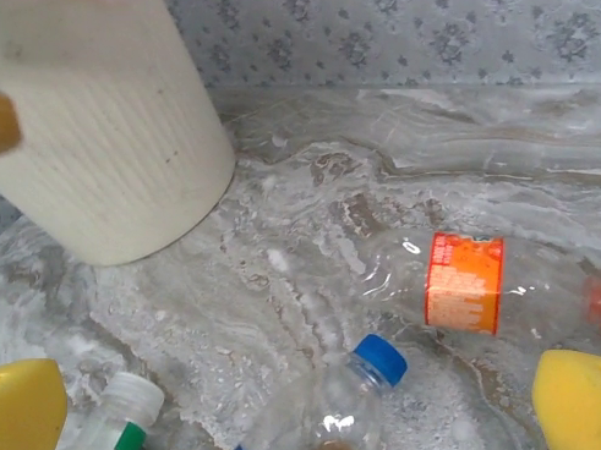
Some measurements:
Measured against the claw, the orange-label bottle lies right.
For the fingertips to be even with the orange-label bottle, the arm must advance 15.7 cm.
